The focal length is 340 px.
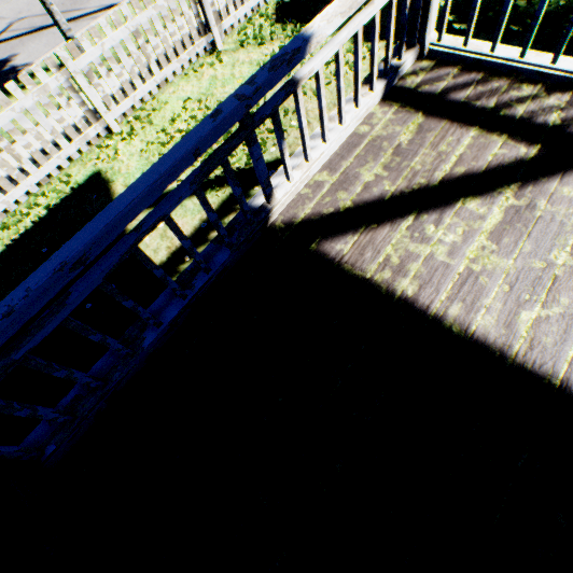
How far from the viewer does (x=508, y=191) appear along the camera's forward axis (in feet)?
8.60

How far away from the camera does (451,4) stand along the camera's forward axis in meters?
5.08

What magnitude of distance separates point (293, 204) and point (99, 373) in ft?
6.46

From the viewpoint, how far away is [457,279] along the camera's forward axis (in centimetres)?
239

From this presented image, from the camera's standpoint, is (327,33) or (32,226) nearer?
(327,33)

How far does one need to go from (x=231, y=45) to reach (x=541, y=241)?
6255 millimetres

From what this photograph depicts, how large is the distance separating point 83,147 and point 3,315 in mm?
4781

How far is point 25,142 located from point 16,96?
588 mm

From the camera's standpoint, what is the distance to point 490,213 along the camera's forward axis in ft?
8.41

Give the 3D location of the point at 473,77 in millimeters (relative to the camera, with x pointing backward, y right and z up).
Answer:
(-3250, 1816, 2046)

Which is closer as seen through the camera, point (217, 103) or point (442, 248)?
point (442, 248)

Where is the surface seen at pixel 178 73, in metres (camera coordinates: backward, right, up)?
(-5.86, -1.90, 3.75)

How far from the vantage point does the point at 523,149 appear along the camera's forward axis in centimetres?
277

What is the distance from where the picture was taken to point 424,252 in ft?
8.27

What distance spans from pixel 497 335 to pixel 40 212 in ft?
18.8

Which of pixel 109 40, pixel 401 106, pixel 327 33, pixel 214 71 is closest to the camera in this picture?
pixel 327 33

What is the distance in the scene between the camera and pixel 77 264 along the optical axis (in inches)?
67.1

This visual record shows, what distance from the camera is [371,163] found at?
2.99 m

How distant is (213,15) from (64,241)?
183 inches

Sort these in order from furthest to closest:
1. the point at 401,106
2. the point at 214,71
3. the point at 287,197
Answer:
1. the point at 214,71
2. the point at 401,106
3. the point at 287,197

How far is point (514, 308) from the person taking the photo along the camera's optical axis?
2.23m

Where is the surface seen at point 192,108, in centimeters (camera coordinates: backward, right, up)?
(-538, -151, 287)

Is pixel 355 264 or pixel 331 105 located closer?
pixel 355 264
